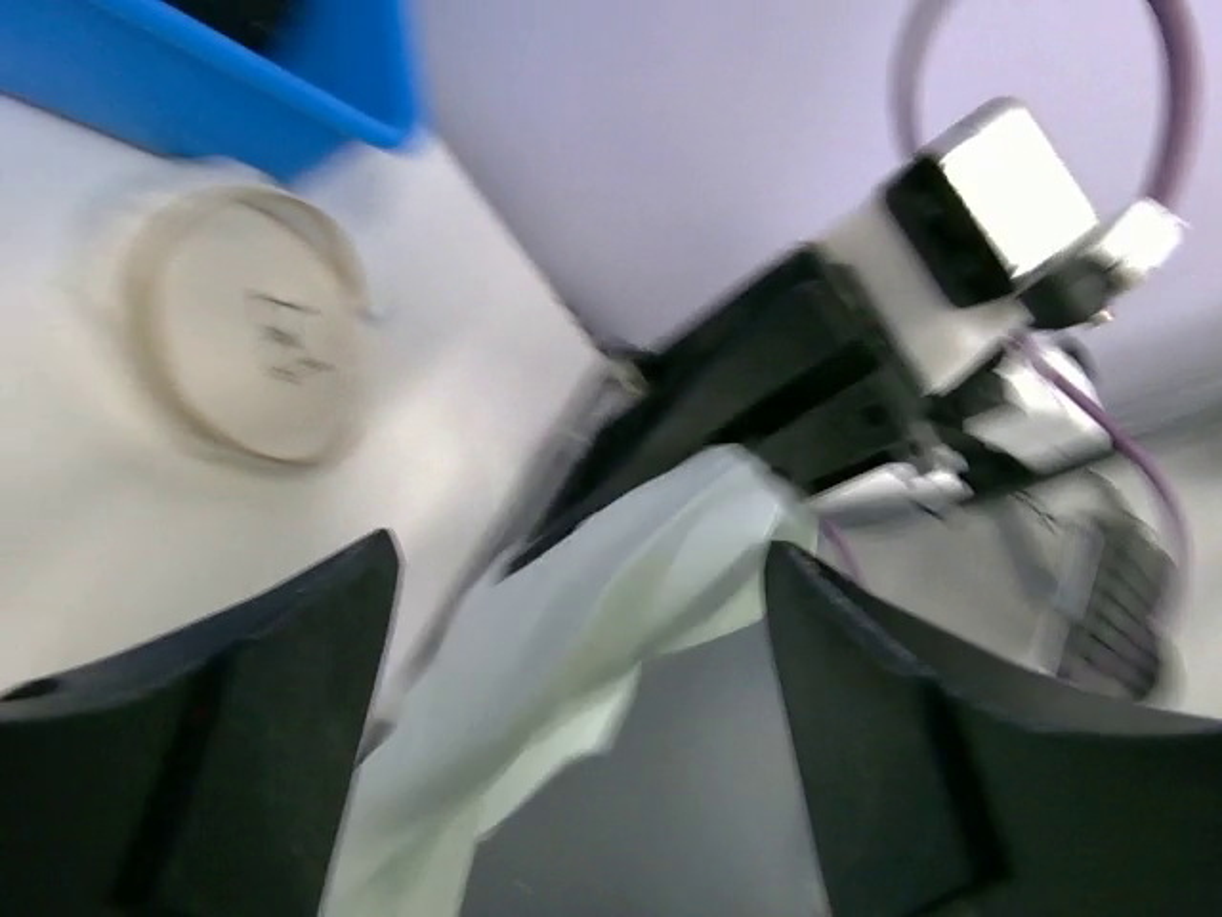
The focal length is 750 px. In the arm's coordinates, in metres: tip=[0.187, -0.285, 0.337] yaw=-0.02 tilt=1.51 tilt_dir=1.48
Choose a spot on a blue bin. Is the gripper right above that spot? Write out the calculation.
Blue bin: at (128, 67)
Where the gripper would land: (56, 767)
Gap right in the image ≈ -0.114 m (as if seen from straight overhead; perspective puts the point's pixel right of the landing spot)
Gap up in the image ≈ 0.320 m
Image right, in the arm's axes = (cos(yaw), sin(yaw)) = (cos(-0.02), sin(-0.02)) = (1.000, -0.020)
Image up, in the arm's axes = (-sin(yaw), cos(yaw)) = (0.020, 1.000)
Move = gap right × image right + gap up × image up = -0.114 × (1.000, -0.020) + 0.320 × (0.020, 1.000) = (-0.108, 0.322) m
New position = tip + move = (0.187, -0.285) + (-0.108, 0.322) = (0.079, 0.037) m
Length of the move = √((-0.108)² + 0.322²) = 0.340 m
Lined up (within 0.02 m)? 0.340 ≥ 0.02, so no
